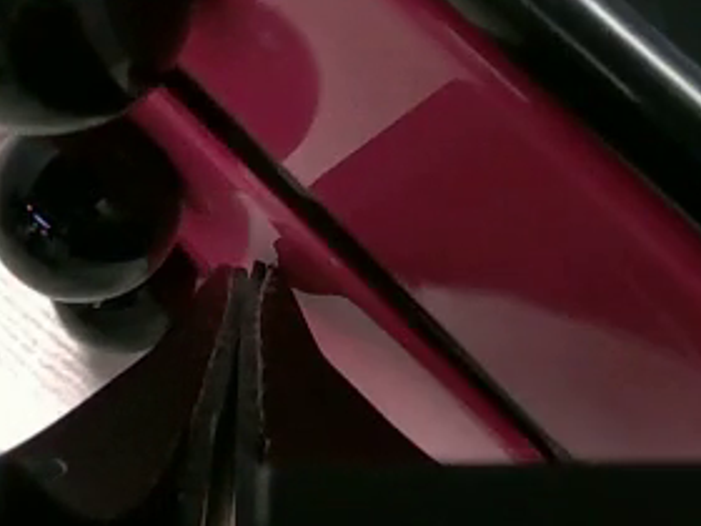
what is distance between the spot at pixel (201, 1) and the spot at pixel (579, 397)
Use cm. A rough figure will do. Around 6 centimeters, point to point.
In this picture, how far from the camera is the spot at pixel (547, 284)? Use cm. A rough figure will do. Depth: 9 centimeters.
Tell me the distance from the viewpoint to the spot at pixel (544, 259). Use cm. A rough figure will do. Estimated at 9 centimeters.
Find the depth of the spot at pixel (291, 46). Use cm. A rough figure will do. Roughly 9 centimeters.
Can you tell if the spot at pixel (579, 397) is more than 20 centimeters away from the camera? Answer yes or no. No
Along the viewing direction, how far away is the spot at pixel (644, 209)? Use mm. It's roughly 74 millimeters from the lens.
